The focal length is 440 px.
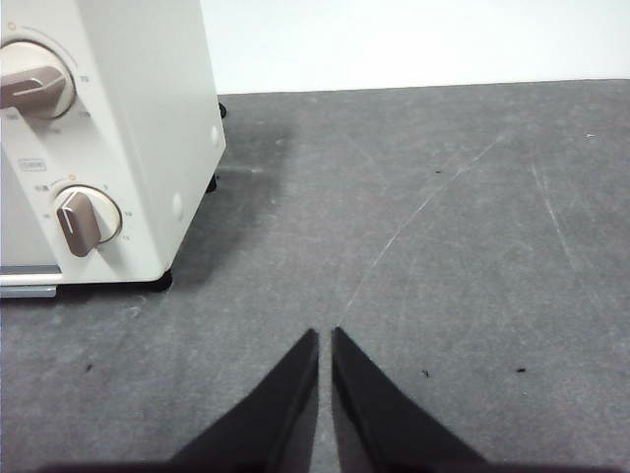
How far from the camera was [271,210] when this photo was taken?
0.401m

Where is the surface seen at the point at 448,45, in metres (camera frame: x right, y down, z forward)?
(0.184, -0.277, 0.653)

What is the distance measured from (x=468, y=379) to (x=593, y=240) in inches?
7.05

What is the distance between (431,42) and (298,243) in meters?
0.448

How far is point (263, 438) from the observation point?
71 millimetres

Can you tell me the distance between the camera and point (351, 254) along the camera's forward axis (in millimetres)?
342

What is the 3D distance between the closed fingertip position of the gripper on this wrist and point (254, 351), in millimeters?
156

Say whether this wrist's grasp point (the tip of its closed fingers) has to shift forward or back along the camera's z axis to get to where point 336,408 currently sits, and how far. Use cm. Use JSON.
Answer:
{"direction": "back", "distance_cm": 1.8}

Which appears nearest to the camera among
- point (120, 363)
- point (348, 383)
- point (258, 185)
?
point (348, 383)

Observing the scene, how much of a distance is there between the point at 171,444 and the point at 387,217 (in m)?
0.241

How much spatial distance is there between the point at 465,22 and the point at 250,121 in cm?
33.8

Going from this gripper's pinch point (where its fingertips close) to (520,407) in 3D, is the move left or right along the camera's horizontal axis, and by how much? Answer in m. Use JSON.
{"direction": "right", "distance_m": 0.101}

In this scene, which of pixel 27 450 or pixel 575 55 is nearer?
pixel 27 450

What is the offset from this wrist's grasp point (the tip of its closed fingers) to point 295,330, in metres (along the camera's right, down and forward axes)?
(-0.018, 0.031, 0.157)

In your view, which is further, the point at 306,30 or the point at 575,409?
the point at 306,30

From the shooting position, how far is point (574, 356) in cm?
25.7

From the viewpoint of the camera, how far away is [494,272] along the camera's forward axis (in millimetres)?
319

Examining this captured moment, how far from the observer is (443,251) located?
341mm

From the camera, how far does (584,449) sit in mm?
211

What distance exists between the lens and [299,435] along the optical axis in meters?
0.084

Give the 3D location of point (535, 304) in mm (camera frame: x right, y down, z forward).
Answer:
(140, 45, 292)

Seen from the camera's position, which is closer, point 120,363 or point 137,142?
point 137,142

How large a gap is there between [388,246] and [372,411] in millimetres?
276

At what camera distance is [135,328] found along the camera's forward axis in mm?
286

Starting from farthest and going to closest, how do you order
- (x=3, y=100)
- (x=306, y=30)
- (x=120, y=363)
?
1. (x=306, y=30)
2. (x=120, y=363)
3. (x=3, y=100)

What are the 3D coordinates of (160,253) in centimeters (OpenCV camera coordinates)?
(-10.0, 1.1, 27.4)

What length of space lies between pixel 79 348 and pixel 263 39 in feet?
1.693
